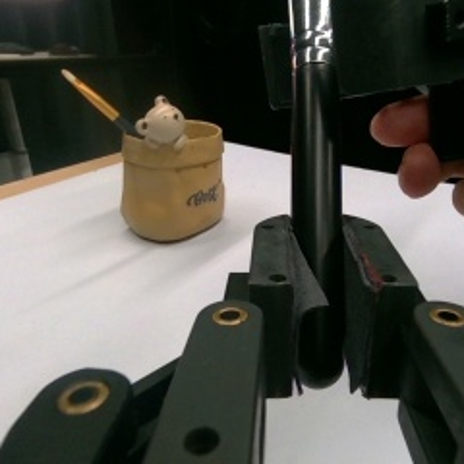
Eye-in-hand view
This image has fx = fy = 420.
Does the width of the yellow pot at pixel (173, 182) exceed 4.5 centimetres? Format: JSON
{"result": true}
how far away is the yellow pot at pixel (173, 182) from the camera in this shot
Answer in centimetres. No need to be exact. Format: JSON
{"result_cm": 30}
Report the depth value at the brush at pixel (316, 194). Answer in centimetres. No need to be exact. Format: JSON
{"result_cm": 9}
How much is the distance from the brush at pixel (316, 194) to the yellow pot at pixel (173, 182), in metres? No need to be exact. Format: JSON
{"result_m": 0.23}
